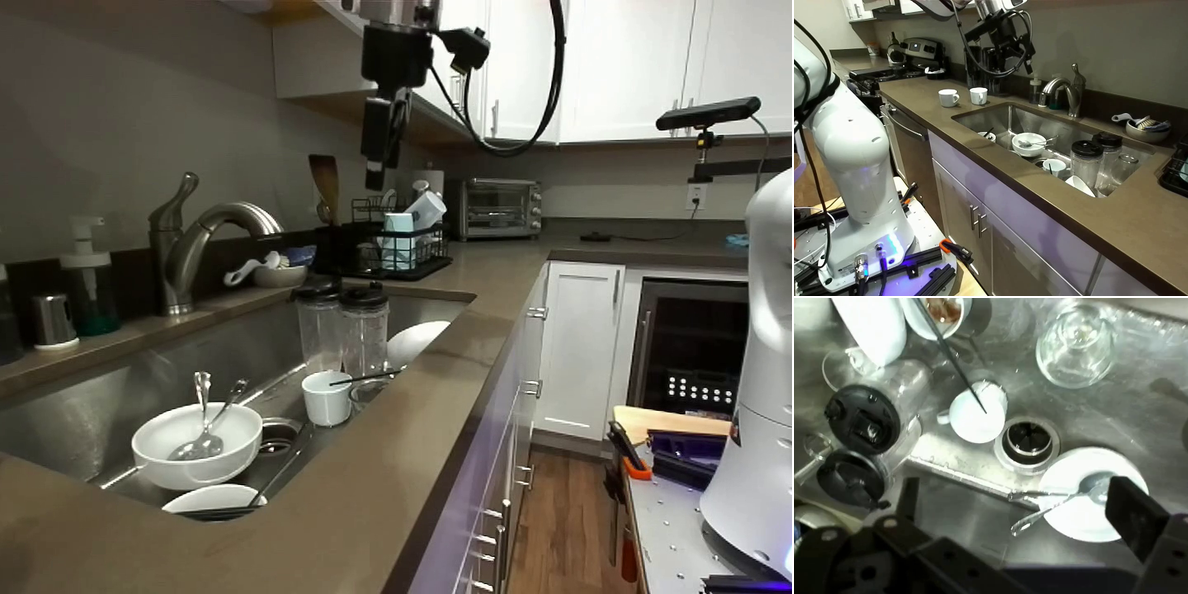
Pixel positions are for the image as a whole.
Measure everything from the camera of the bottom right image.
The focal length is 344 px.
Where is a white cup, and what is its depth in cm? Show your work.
Position in the image: (971, 426)
Edge pixels: (968, 441), (988, 381)
Span in the image = √((988 - 968)² + (441 - 381)²) = 63 px
True span ≈ 10.6 cm
Distance from the camera = focal length × true span / span in the image = 344 × 10.6 / 63 = 57.9 cm
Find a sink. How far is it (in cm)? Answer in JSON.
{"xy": [1142, 428], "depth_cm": 54.5}
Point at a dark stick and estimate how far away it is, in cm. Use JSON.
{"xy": [954, 364], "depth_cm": 55.9}
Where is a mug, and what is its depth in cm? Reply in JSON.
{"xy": [966, 308], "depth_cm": 50.4}
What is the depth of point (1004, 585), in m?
0.078
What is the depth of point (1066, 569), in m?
0.096
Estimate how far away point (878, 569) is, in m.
0.115
